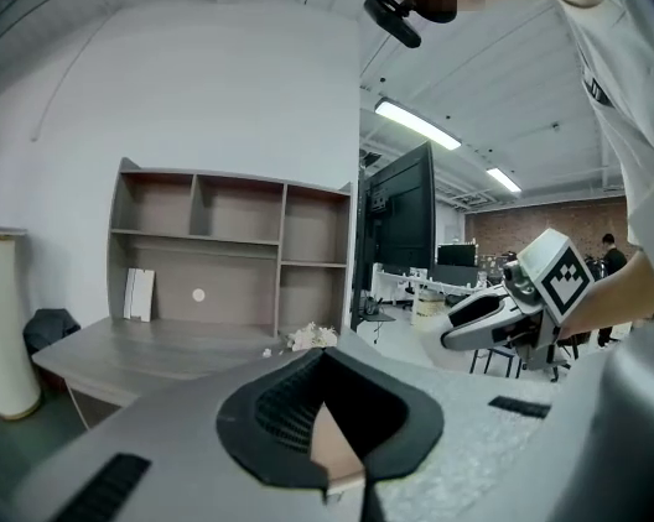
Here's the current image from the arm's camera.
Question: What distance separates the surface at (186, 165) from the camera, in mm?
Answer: Around 586mm.

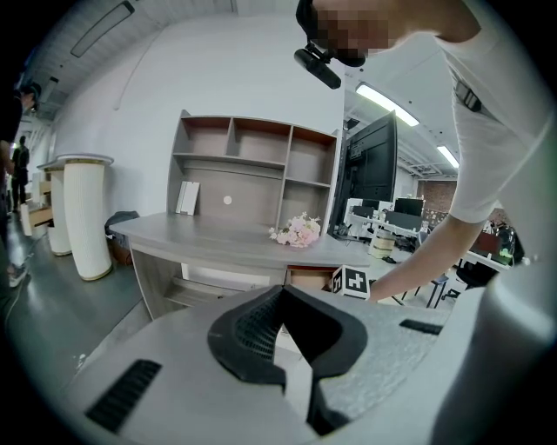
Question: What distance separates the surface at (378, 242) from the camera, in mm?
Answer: Around 2428mm.

